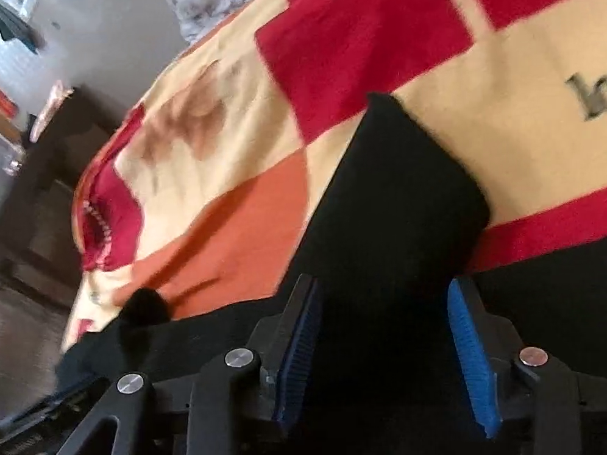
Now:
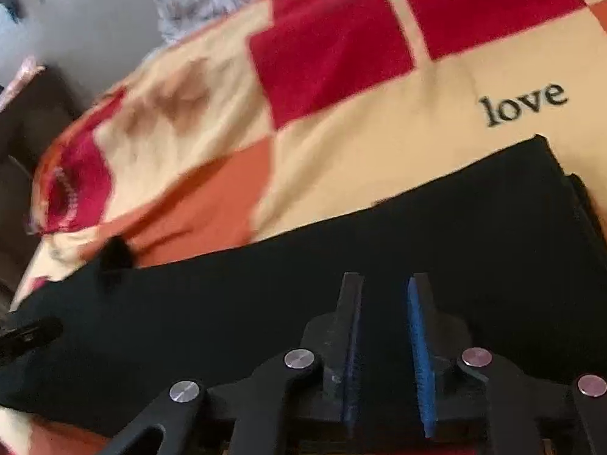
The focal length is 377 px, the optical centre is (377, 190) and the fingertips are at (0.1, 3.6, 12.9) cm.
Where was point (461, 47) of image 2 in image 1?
[529, 10]
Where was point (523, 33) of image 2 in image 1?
out of view
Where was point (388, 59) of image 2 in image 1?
[435, 36]
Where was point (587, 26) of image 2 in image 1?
out of view
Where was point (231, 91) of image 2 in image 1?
[247, 100]
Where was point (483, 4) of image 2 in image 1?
out of view
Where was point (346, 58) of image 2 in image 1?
[379, 41]
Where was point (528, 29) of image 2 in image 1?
out of view
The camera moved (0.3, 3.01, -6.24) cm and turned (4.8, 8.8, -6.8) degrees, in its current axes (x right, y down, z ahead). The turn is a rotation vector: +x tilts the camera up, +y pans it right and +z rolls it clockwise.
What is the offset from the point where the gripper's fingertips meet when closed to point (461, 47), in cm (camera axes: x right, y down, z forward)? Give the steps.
Same point in image 1: (529, 10)
Lens distortion: too large to triangulate
Estimated depth: about 24.9 cm
Right of the camera: about 5.9 cm
Down from the camera: about -10.1 cm
Offset = (right, down, depth) - fingertips = (5.9, -10.1, 24.9) - (0.1, 3.6, 12.9) = (5.8, -13.7, 12.0) cm
If I closed now, would that point be between the fingertips? no
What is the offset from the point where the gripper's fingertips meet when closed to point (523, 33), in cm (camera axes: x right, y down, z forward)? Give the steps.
Same point in image 1: out of view, so can't triangulate
Estimated depth: about 23.7 cm
Right of the camera: about 10.4 cm
Down from the camera: about -11.2 cm
Offset = (right, down, depth) - fingertips = (10.4, -11.2, 23.7) - (0.1, 3.6, 12.9) = (10.3, -14.8, 10.8) cm
If I closed now, would that point be between the fingertips? no
